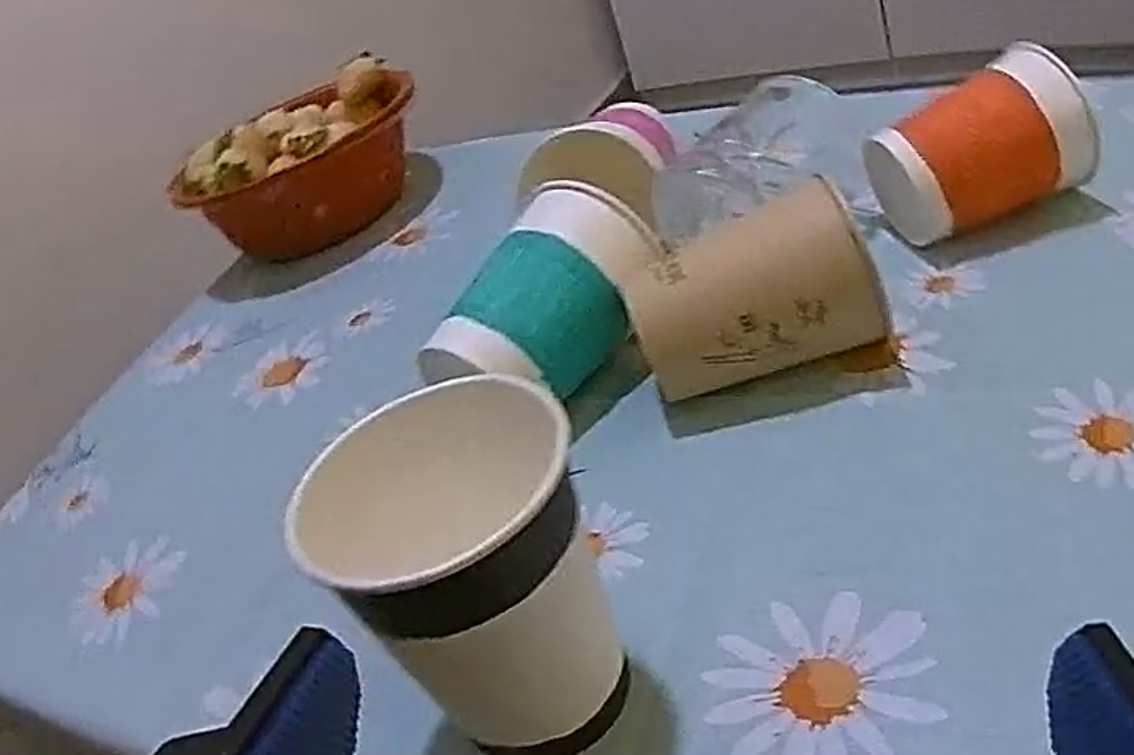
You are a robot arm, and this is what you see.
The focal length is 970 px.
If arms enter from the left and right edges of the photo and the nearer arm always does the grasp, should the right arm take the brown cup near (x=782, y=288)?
yes

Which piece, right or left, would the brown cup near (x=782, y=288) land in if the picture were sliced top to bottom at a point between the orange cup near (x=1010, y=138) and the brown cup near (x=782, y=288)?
left

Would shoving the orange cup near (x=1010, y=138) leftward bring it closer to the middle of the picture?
yes

